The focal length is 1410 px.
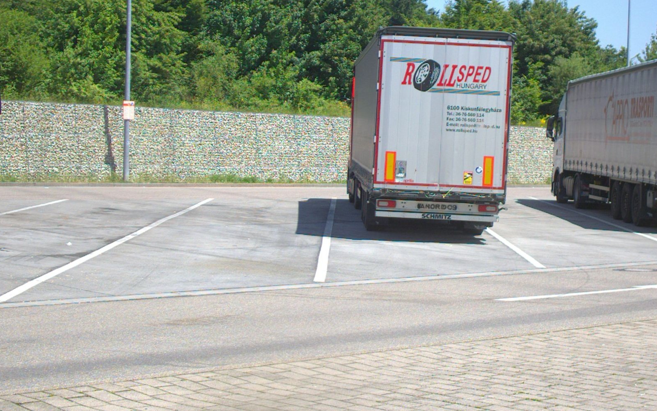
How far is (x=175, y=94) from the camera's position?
171ft

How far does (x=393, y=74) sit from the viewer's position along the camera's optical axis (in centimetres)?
2881

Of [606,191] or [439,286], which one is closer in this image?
[439,286]

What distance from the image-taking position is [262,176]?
51.6 meters

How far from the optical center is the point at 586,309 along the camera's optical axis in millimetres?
15182

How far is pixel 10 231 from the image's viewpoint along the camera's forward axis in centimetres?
2523

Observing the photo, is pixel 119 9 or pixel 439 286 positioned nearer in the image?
pixel 439 286

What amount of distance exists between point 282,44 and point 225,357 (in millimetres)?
47221

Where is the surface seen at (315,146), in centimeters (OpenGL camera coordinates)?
(-51, 226, -5474)

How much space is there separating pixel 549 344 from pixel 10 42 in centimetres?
3990

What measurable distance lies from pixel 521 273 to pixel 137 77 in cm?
3251

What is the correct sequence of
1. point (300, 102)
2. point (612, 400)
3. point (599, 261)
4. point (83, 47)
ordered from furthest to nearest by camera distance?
point (300, 102) > point (83, 47) > point (599, 261) > point (612, 400)

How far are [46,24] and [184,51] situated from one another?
5326 millimetres

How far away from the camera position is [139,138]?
4799 cm

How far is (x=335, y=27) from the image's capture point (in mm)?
59678

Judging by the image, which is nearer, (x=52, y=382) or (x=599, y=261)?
(x=52, y=382)

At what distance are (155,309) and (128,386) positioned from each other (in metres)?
6.55

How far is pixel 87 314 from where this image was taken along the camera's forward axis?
1447 cm

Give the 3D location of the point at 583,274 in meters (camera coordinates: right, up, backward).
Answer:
(3.84, -1.02, -21.22)

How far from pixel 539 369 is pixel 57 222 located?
753 inches

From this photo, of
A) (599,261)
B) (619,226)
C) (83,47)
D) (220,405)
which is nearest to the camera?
(220,405)

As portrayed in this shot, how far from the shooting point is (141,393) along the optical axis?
841 cm

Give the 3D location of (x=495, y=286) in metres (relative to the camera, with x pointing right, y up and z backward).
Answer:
(2.19, -1.06, -18.63)
